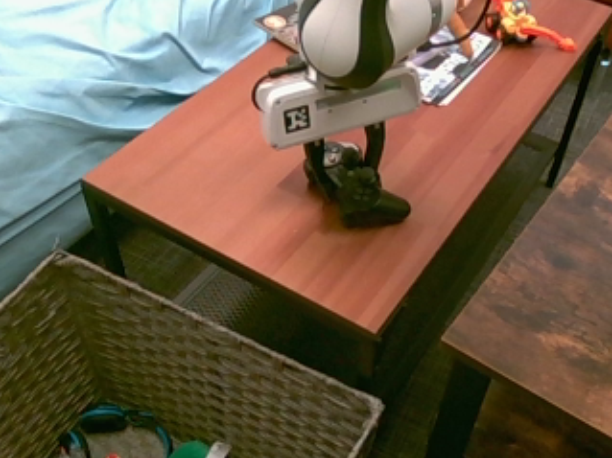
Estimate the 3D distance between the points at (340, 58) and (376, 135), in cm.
25.1
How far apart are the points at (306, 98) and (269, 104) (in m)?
0.042
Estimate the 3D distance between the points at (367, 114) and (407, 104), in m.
0.054
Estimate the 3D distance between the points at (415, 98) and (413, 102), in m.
0.005
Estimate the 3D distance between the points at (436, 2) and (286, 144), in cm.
25.0
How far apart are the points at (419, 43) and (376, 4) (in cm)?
8.2
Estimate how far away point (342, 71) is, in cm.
70.6
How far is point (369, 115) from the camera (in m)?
0.910
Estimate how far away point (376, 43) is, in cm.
67.7
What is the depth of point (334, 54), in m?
0.696
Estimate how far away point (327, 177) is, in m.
0.946
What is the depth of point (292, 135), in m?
0.878
